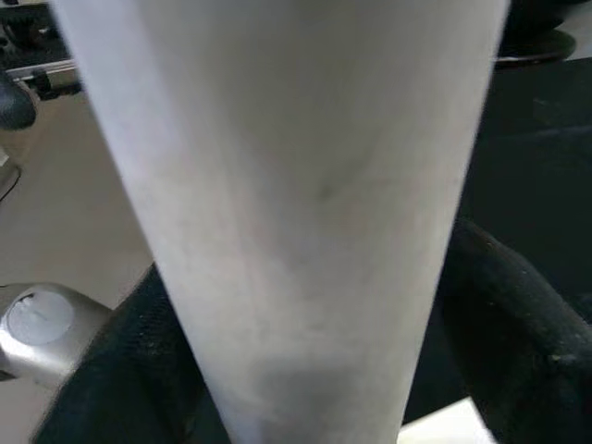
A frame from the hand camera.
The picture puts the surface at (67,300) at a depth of 343 millimetres.
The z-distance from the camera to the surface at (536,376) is 57 millimetres.
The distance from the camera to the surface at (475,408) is 69 millimetres.
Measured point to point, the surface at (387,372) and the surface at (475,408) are 21 millimetres apart.
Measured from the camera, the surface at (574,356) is 54 millimetres away.
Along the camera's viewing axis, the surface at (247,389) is 61 millimetres out.
